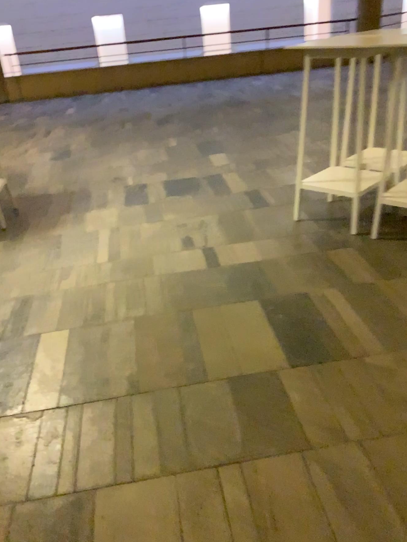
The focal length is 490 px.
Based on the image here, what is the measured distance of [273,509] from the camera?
1.58m

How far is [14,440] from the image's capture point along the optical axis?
1.95 metres

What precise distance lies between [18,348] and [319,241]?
1973mm

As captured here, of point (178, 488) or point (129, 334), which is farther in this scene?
point (129, 334)

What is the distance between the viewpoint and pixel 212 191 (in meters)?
4.34

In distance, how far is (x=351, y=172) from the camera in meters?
3.60

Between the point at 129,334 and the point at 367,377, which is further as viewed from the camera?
the point at 129,334

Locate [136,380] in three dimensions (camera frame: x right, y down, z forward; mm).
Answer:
(-299, 491, 2207)

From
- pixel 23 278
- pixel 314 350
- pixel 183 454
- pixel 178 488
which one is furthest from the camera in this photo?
pixel 23 278

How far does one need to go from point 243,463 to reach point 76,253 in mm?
2152

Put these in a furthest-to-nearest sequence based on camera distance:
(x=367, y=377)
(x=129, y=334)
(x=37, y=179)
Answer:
(x=37, y=179) → (x=129, y=334) → (x=367, y=377)

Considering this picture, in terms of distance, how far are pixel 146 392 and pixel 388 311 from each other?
4.22 ft

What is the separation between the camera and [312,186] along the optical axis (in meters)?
3.46

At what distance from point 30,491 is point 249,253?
1966 millimetres

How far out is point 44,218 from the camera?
162 inches

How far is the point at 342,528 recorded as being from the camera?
150cm

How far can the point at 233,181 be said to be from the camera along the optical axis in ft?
14.8

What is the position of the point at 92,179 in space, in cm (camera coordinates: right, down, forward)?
(-110, -91, 488)

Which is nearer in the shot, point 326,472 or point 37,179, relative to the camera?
point 326,472

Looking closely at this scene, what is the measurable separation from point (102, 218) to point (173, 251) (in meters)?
0.93

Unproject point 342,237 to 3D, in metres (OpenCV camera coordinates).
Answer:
(0.94, -0.23, 3.32)

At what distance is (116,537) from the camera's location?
1.55 m

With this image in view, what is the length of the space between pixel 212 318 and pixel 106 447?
93 centimetres
